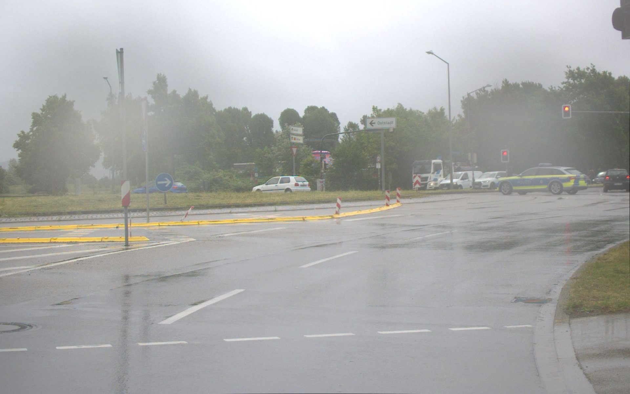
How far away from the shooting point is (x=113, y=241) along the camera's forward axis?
22.2m

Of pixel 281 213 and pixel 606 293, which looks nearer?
pixel 606 293

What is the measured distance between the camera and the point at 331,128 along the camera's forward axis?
45.9 m

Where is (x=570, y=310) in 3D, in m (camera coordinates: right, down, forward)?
(2.63, 1.19, 11.48)

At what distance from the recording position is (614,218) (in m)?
8.98

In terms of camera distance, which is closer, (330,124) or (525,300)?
(525,300)

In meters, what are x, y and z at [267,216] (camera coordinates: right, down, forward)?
(-1.27, 0.65, 31.29)

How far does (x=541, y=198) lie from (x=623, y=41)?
49954 millimetres

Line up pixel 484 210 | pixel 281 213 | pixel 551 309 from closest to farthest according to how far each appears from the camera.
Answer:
1. pixel 551 309
2. pixel 281 213
3. pixel 484 210

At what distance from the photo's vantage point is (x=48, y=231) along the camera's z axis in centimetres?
2584

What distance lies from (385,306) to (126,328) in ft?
84.4

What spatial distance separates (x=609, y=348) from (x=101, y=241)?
1419cm

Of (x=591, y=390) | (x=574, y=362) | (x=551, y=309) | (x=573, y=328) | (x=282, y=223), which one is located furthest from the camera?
(x=282, y=223)

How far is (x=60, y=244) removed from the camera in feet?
70.6

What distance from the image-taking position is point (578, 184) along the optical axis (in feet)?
186

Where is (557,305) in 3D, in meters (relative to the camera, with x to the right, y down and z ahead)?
(2.77, 1.27, 12.74)

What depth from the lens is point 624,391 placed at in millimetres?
7739

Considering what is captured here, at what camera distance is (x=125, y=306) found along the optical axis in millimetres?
21203

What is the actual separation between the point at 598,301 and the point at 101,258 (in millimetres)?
9184

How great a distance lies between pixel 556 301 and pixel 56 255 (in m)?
9.25

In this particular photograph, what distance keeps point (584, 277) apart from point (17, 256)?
9555 millimetres

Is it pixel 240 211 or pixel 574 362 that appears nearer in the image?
pixel 574 362

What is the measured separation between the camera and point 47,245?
21.5m
